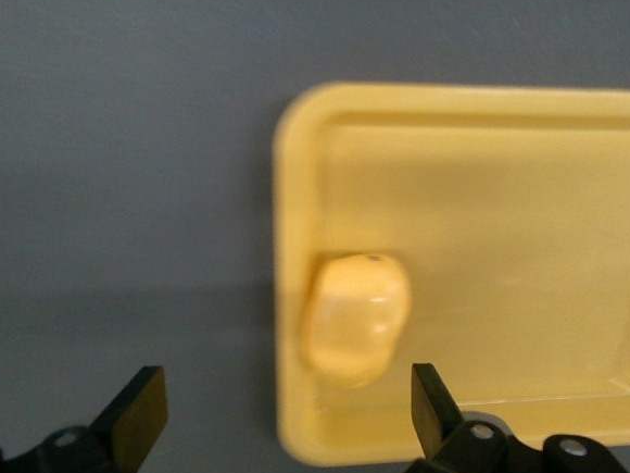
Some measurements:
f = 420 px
How far back from the lens is the spot at pixel 319,140? Use cm. Round it. 25 centimetres
Give me the range from the camera to the spot at pixel 189,344. Use cm. Round it. 29 centimetres
From where this photo was taken, how far away is the spot at pixel 247,467? Use cm. Round it. 33 centimetres
Please tell me the depth of the spot at pixel 626,391 as seen from the camera. Use cm. Round it. 34 centimetres
